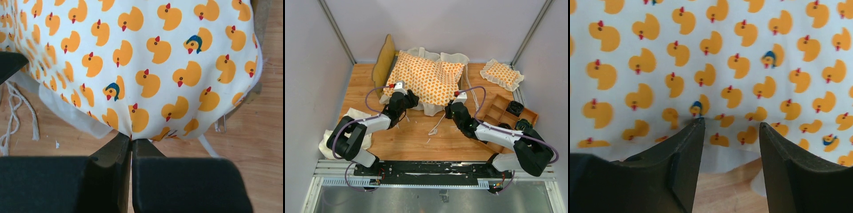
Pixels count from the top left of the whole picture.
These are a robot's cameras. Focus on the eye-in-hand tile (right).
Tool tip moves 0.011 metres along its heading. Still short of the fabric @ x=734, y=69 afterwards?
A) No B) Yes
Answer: B
